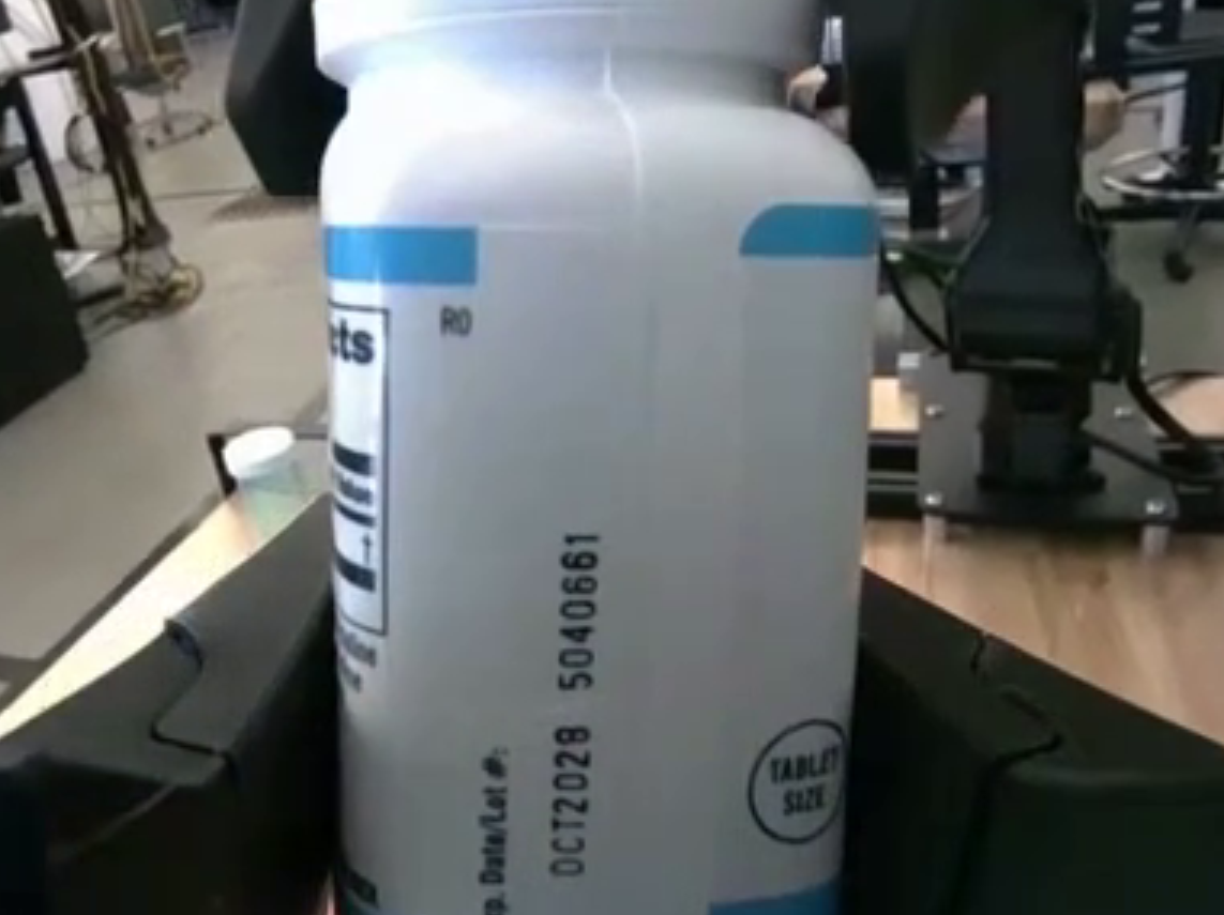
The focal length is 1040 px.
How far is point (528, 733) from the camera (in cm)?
6.8
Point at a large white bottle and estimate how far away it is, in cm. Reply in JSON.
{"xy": [602, 223], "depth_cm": 6.3}
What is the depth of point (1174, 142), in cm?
275.2
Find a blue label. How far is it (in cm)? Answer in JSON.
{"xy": [403, 255], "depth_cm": 6.6}
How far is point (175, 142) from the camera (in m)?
6.065
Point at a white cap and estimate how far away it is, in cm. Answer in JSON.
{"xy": [258, 447], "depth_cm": 38.8}
